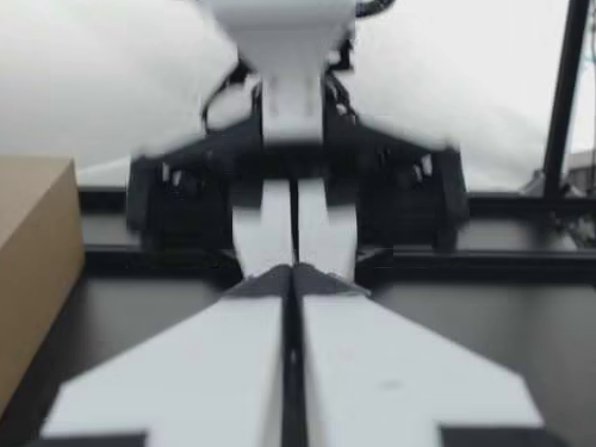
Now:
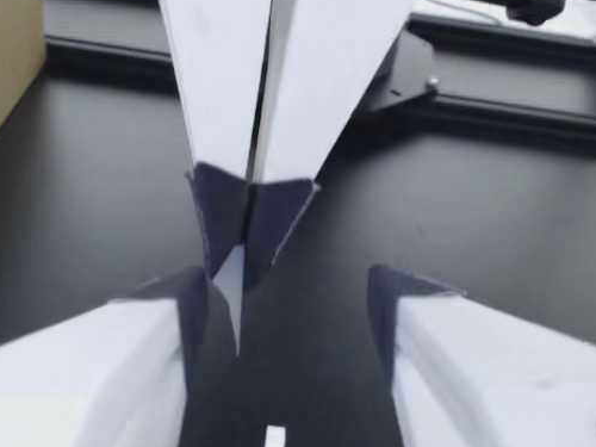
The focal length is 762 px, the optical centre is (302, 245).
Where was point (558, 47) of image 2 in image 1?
[493, 201]
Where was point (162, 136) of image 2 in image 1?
[182, 310]
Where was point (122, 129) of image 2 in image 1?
[150, 308]
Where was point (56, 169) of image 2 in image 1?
[103, 344]
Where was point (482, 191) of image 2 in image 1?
[439, 320]
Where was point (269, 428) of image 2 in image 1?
out of view
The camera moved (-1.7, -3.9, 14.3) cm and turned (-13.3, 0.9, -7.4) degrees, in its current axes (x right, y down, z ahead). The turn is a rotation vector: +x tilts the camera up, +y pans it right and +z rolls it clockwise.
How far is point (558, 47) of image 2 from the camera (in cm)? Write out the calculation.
Match in image 1: (493, 201)
Lens distortion: small
Without the rotation = (493, 201) rotated by (13.3, -0.9, 7.4) degrees = (503, 44)
Parallax in x = 503 - 558 = -55 px
Pixels from centre = 503 - 302 = 201 px
Depth = (focal length · move right - pixels from centre · move ahead) / parallax = (762 · (-1.7) - 201 · 14.3) / (-55) = (-1295.4 - 2874.3) / (-55) = -4169.7 / (-55) = 75.8 cm
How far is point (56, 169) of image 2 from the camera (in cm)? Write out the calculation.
Match in image 1: (103, 344)
Lens distortion: small
Without the rotation = (103, 344) rotated by (13.3, -0.9, 7.4) degrees = (90, 139)
Parallax in x = 90 - 56 = 34 px
Pixels from centre = 90 - 302 = -212 px
Depth = (focal length · move right - pixels from centre · move ahead) / parallax = (762 · (-1.7) - (-212) · 14.3) / 34 = (-1295.4 - (-3031.6)) / 34 = 1736.2 / 34 = 51.1 cm
